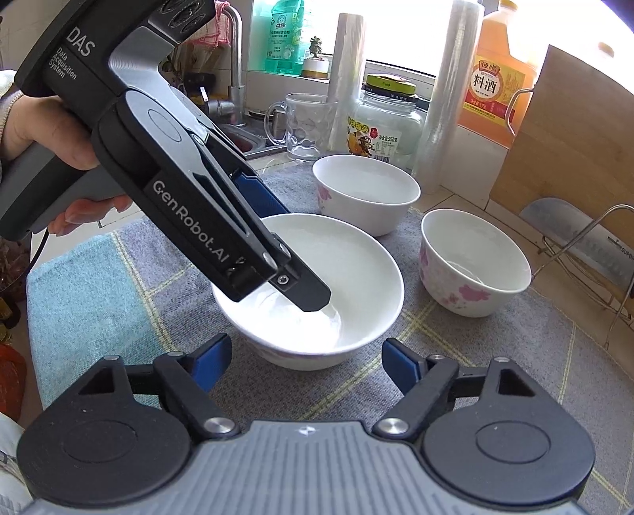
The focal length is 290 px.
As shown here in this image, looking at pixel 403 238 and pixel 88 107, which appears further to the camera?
pixel 403 238

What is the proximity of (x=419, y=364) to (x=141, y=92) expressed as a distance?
0.147 m

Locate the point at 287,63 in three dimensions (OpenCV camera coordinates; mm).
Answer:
(-44, -502, 582)

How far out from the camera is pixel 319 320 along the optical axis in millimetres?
175

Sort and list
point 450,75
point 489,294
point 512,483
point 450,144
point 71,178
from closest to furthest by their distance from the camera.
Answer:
point 512,483 < point 71,178 < point 489,294 < point 450,75 < point 450,144

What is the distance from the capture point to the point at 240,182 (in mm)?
194

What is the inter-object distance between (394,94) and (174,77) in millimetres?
860

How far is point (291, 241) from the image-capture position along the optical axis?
0.659ft

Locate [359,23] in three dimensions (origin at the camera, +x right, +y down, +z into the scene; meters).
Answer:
(0.082, -0.381, 0.329)

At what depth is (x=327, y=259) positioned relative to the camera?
0.632ft

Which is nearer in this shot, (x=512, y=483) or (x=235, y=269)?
(x=512, y=483)

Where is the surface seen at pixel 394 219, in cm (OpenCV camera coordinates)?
(8.1, -4.8, 26.0)

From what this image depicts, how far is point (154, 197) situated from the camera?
0.077 m

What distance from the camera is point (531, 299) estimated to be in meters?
0.250

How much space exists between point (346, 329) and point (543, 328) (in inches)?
8.62

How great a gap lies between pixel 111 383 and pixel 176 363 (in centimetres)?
2.3

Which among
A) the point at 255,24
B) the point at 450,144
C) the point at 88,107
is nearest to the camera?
the point at 88,107

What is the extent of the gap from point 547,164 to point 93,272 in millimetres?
487

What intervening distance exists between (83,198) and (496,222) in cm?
47.2

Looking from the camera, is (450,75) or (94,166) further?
(450,75)

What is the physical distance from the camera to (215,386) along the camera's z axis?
162 mm

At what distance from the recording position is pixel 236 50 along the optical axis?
0.461m

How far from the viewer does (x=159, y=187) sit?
0.076 m
